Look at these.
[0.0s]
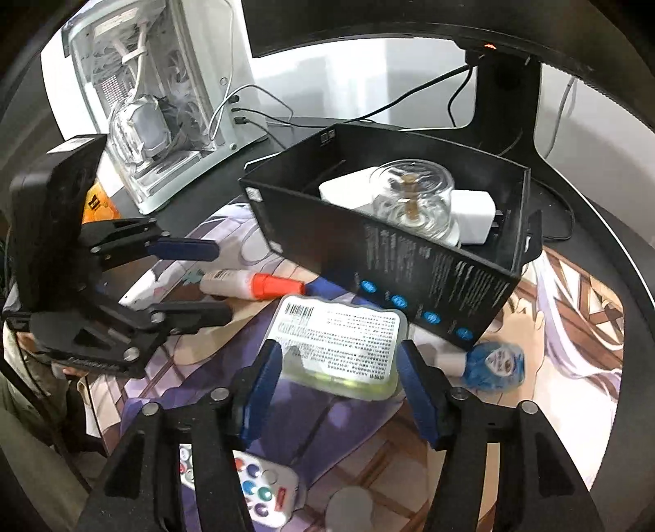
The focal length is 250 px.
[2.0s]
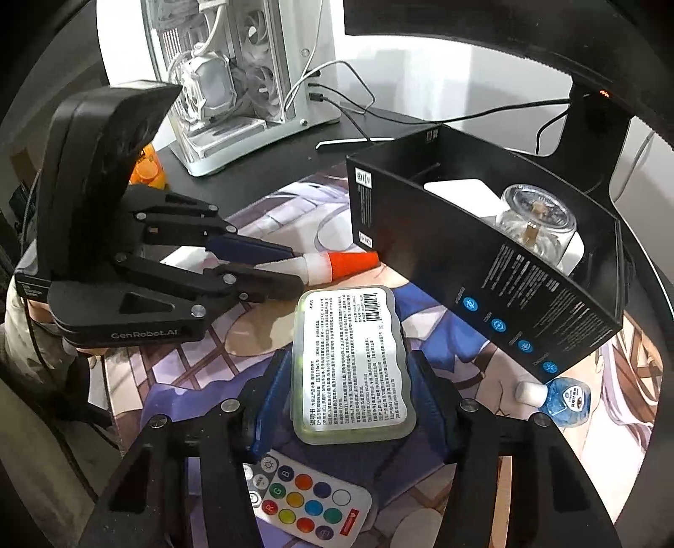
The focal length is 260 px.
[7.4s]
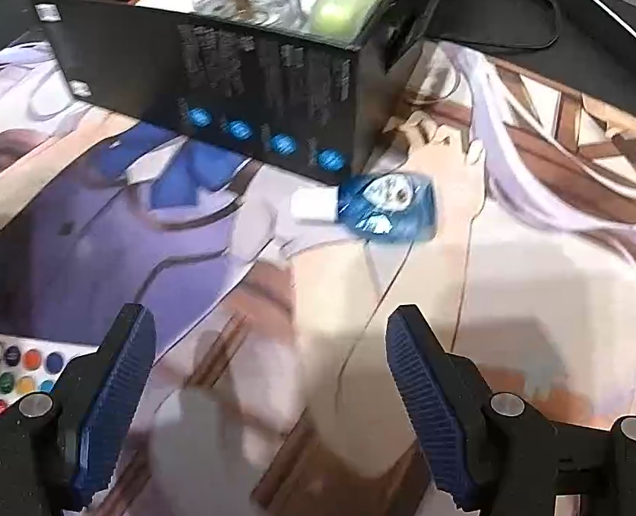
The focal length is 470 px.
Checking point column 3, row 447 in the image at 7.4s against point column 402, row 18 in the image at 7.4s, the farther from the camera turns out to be point column 402, row 18 in the image at 7.4s.
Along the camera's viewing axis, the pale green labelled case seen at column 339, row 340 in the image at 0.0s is 13 centimetres out.
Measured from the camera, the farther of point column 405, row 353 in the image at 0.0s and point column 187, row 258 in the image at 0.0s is point column 187, row 258 in the image at 0.0s.
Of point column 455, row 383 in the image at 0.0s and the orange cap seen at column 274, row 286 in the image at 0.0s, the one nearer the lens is point column 455, row 383 in the image at 0.0s.
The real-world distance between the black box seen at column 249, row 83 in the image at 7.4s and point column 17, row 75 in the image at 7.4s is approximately 20 centimetres.
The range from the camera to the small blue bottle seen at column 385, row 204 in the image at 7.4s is 17 centimetres.
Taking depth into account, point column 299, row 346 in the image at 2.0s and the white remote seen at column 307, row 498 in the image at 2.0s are 8 centimetres apart.
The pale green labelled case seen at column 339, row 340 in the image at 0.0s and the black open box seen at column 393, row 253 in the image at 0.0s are 5 centimetres apart.
